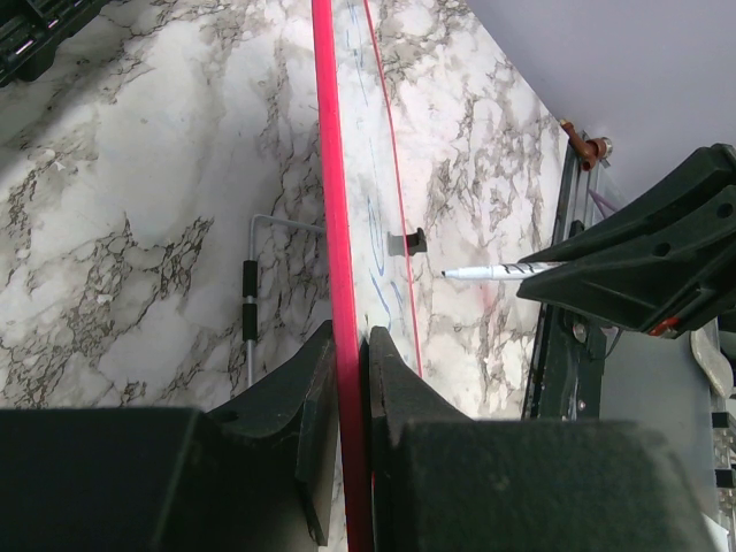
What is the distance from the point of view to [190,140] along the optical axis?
33.2cm

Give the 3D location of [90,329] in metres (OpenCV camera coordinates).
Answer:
(-0.165, 0.028, 0.262)

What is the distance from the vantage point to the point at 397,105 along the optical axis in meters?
0.496

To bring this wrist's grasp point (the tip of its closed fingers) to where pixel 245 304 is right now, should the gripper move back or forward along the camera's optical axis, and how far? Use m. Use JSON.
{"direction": "forward", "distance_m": 0.174}

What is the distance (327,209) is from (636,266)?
0.663ft

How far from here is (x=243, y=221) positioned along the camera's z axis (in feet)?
1.123

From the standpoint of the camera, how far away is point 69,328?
10.05 inches

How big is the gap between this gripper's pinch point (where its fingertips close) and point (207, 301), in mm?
192

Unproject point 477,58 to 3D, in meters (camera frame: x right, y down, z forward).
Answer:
(0.154, -0.322, 0.646)

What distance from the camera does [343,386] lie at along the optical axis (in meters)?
0.115

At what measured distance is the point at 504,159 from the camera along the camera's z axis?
61.4cm

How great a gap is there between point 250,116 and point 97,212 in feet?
0.487

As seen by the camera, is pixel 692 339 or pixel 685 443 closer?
pixel 685 443

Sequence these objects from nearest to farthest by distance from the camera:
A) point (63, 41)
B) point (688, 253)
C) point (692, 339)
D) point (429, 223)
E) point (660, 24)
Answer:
point (688, 253) < point (63, 41) < point (429, 223) < point (660, 24) < point (692, 339)

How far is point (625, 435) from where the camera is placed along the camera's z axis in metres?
0.034

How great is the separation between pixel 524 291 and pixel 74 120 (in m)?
0.306

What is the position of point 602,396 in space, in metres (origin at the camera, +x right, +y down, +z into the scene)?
(0.314, 0.156, 0.608)

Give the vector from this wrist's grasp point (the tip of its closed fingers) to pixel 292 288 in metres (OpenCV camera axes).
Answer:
(-0.055, -0.014, 0.205)

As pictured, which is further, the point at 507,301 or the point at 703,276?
the point at 507,301

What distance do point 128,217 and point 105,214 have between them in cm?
1.3

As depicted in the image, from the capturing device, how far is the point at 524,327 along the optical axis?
542mm

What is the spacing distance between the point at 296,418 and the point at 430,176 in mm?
457

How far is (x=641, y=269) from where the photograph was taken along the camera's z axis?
0.255 metres

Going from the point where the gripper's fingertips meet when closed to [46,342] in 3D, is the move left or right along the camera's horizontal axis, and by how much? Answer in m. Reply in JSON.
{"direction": "left", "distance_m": 0.174}

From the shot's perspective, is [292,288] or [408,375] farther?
[292,288]

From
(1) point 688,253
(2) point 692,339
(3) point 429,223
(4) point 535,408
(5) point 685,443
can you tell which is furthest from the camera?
(2) point 692,339

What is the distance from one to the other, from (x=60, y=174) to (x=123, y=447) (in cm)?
30.5
